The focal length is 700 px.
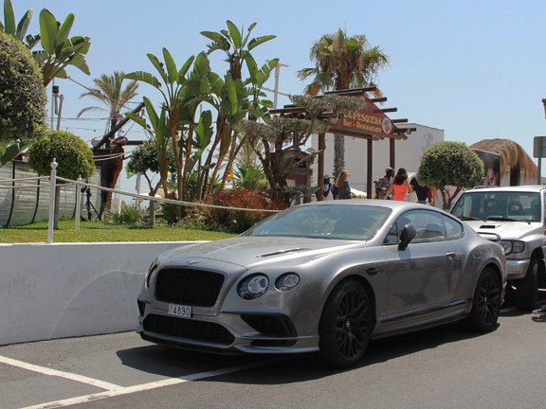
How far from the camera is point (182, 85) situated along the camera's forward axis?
15513 mm

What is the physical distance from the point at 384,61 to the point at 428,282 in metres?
26.3

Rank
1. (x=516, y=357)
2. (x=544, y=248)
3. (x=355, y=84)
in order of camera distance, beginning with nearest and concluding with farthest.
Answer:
1. (x=516, y=357)
2. (x=544, y=248)
3. (x=355, y=84)

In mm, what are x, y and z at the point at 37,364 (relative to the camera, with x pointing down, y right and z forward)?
(1469, -2166, 6390)

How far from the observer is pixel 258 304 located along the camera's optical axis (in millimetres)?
5812

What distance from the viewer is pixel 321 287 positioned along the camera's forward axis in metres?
5.99

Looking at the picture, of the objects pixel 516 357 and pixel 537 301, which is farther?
pixel 537 301

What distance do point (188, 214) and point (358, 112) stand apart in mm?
5778

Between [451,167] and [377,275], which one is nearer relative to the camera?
[377,275]

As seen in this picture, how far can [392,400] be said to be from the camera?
5.34 meters

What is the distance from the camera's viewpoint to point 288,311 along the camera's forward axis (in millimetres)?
5794

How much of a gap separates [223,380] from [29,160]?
9.13 metres

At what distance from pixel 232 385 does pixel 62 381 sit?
1.43 m

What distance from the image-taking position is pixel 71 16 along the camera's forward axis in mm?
12723

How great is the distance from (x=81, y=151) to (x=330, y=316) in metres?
8.49

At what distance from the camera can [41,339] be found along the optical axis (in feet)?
24.2

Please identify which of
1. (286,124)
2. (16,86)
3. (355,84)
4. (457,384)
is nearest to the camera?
(457,384)

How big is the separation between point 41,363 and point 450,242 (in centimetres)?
457

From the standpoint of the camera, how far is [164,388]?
5.55 meters

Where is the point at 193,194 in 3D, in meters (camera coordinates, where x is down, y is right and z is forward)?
(-0.24, -1.90, 16.73)

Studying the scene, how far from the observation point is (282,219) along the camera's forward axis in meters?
7.86

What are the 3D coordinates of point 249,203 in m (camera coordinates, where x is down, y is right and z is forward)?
(-0.03, -0.46, 13.74)
